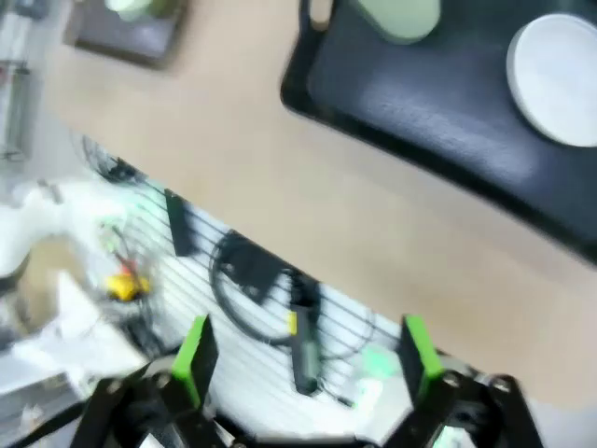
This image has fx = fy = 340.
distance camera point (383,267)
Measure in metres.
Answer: 0.351 metres
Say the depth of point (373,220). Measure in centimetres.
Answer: 34.8 centimetres
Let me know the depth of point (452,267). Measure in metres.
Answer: 0.318 metres
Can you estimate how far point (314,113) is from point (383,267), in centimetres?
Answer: 17.7 centimetres
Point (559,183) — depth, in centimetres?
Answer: 25.3 centimetres
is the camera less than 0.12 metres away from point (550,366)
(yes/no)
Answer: no
